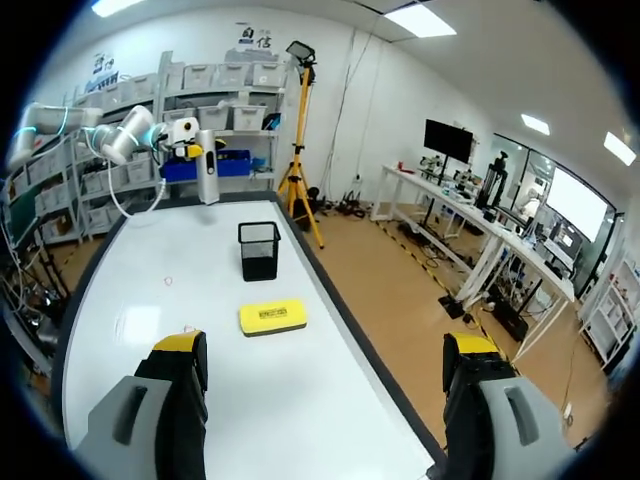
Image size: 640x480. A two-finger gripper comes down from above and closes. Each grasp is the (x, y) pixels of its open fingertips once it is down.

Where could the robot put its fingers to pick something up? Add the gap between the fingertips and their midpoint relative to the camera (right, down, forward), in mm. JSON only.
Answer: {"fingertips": [[258, 302], [271, 344]], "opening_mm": 89, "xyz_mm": [-101, 129, 325]}

